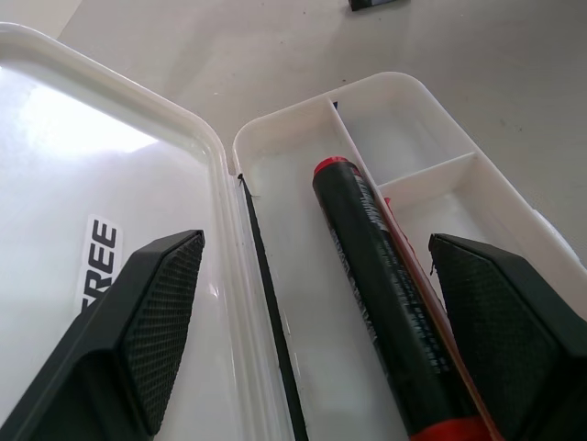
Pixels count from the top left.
<question>How far away from the viewer does the spot at pixel (52,48) sit?</question>
<answer>About 5.1 inches</answer>
<question>Is the spot at pixel (205,213) more remote from the camera than the spot at pixel (471,364)? (Y/N)</question>
<answer>Y</answer>
<question>Let me know the depth of the spot at pixel (364,180).</question>
<answer>About 5.1 inches</answer>
<question>What's the range from the camera to the spot at pixel (342,231)?</question>
<answer>About 4.7 inches</answer>
<question>Depth to the spot at pixel (404,179), please.</question>
<answer>About 5.0 inches</answer>
<question>Checking: how far is the spot at pixel (126,159) from my camera right now?</question>
<answer>About 5.0 inches</answer>
<question>If you stretched a string from the spot at pixel (404,179) straight to the spot at pixel (364,180), how long would it be?</question>
<answer>About 0.5 inches</answer>
<question>Straight-line distance, the spot at pixel (52,48) to the spot at pixel (342,231)?</question>
<answer>About 4.9 inches</answer>
